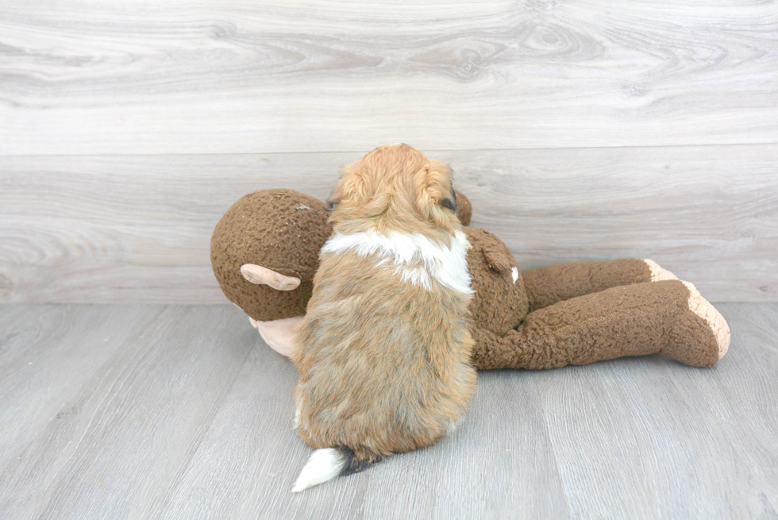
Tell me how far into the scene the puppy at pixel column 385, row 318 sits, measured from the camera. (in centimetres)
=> Somewhere near 57.6 cm.
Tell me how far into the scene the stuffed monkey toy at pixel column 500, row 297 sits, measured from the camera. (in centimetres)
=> Somewhere near 69.3 cm.
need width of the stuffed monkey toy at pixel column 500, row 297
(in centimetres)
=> 15.9 cm
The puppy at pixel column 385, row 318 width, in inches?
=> Roughly 5.4 in.
